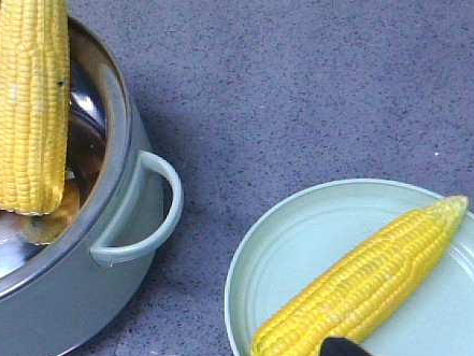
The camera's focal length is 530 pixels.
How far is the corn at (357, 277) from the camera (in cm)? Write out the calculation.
Real size ≈ 4.5 cm
Edges: (341, 258), (389, 313)
Size in the image = √((389 − 341)² + (313 − 258)²) = 73 px
Distance from the camera = focal length × real size / size in the image = 530 × 4.5 / 73 = 32.7 cm
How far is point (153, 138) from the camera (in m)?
0.481
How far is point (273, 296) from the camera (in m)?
0.392
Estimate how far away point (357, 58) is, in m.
0.492
